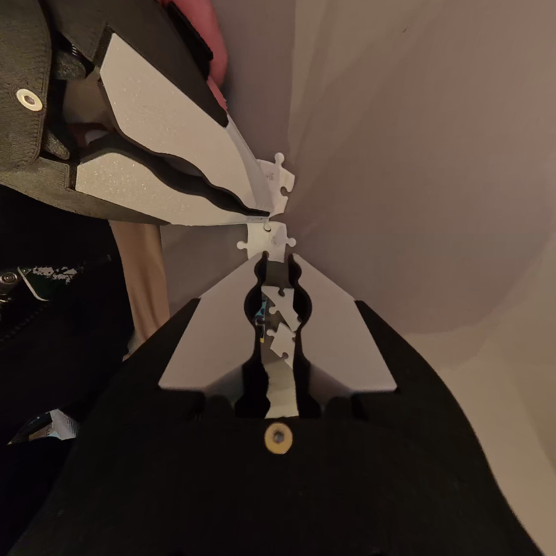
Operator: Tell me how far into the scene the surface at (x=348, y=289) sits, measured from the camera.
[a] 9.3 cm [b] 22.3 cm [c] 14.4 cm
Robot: [c]
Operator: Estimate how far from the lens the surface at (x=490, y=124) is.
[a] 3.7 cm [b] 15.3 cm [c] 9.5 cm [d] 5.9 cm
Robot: [c]
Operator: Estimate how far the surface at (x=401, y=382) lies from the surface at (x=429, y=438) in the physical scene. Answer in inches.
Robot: 0.5 in
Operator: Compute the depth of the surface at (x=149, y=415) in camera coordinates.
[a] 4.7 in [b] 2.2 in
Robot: [b]
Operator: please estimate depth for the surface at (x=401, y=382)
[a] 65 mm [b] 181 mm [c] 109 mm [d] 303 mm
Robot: [a]
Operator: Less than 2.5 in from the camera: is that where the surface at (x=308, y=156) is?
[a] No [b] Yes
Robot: [a]
